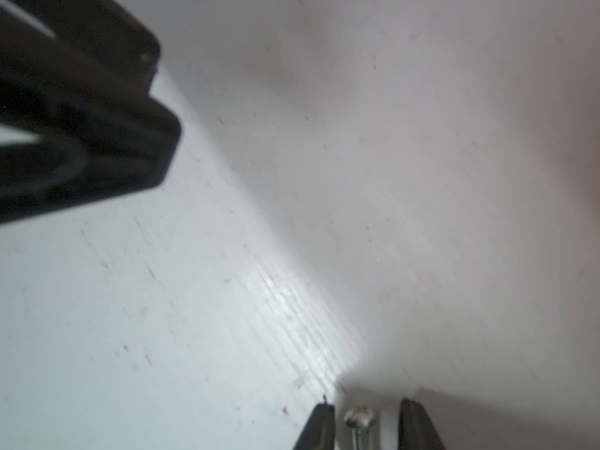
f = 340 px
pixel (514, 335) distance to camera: 7.9 cm
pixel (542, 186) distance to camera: 7.7 cm
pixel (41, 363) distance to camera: 14.0 cm
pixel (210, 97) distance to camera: 11.6 cm
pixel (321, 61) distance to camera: 10.1 cm
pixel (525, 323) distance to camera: 7.8 cm
